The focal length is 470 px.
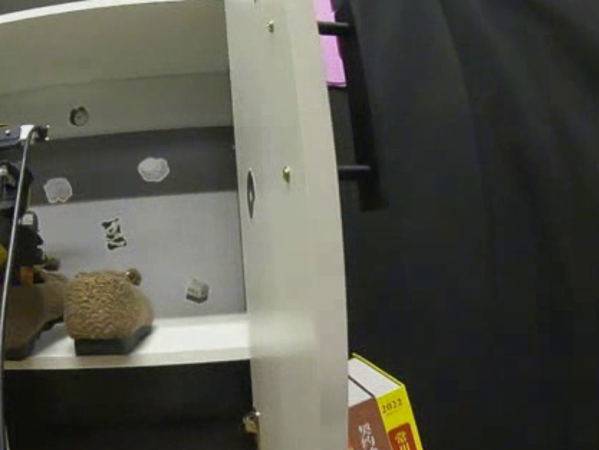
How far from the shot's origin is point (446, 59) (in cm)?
100.1

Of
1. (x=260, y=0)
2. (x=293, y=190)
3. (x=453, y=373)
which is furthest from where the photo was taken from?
(x=453, y=373)

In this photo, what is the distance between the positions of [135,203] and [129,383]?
0.337 metres

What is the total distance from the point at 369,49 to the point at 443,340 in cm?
73.4

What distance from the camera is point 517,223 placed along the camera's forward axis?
901 mm

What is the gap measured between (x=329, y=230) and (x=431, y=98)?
0.896 metres

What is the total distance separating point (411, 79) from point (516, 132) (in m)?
0.267

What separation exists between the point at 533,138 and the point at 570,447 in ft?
2.324

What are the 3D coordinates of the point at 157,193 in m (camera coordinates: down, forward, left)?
(-0.060, 0.710, 0.227)

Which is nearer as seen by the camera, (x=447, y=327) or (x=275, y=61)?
(x=275, y=61)

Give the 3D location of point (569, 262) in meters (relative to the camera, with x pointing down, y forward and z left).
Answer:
(0.067, 0.777, -0.530)

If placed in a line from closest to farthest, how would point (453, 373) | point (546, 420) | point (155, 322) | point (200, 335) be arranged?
point (200, 335) → point (155, 322) → point (546, 420) → point (453, 373)

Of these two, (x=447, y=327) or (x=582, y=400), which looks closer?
(x=582, y=400)

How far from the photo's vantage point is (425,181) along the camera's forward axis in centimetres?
94.3

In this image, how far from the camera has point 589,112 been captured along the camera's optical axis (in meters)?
0.725

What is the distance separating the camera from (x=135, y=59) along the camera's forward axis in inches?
24.80

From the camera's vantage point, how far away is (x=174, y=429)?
62.9cm

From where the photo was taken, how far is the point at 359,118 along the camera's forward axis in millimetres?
240

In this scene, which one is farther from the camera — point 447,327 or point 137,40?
point 447,327

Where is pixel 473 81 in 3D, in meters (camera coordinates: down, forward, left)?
(-0.392, 0.994, -0.424)

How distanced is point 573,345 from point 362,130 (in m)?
0.782

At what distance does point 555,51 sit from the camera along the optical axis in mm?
778

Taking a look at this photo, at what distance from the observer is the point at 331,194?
0.198m
